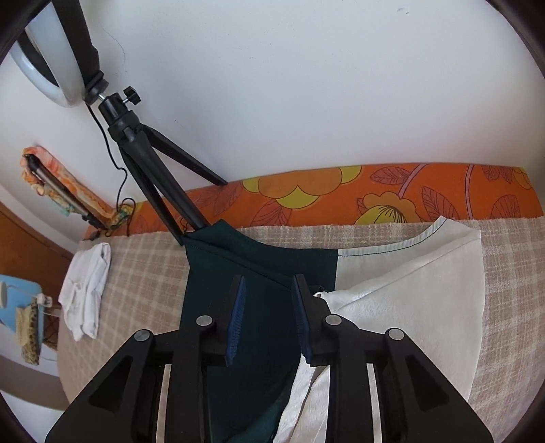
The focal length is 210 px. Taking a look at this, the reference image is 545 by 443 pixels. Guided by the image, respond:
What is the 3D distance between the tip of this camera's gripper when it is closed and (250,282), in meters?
0.068

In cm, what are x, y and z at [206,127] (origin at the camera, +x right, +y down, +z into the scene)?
(-7.3, -11.4, 21.6)

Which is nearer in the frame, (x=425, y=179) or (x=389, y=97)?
(x=389, y=97)

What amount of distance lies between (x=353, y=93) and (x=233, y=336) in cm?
20.5

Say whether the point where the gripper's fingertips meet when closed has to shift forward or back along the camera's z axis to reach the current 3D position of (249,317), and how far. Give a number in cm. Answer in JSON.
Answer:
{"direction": "forward", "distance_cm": 4.8}

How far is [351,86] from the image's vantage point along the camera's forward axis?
0.147 metres

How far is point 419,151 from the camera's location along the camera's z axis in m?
0.189

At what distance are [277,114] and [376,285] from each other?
184 millimetres

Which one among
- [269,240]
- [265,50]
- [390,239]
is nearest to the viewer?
[265,50]

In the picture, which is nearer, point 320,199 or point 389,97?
point 389,97

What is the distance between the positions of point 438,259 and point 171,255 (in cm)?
31.1

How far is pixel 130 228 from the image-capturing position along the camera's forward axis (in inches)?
14.23

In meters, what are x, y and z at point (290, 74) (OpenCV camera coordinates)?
(0.018, -0.133, 0.148)

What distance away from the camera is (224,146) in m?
0.241

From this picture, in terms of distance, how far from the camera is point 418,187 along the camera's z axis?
0.619 ft

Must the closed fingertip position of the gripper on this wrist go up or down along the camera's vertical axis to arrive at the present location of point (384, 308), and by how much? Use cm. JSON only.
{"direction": "down", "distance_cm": 2.9}

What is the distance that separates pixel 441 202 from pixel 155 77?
1.079 feet

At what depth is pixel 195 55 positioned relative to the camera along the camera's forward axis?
0.133 meters

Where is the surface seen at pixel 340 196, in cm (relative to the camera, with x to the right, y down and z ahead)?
(7.9, -3.4, 22.2)

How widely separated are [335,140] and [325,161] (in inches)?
1.34

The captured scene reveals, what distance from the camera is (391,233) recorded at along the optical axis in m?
0.171

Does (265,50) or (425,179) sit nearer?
(265,50)

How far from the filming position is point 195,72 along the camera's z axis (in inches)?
5.90

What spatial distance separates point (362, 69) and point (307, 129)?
0.090 m

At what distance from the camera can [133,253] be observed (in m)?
0.314

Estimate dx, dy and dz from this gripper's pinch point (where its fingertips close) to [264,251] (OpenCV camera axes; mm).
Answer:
(-6, -12, 76)

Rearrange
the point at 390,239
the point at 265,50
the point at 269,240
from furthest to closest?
the point at 269,240
the point at 390,239
the point at 265,50
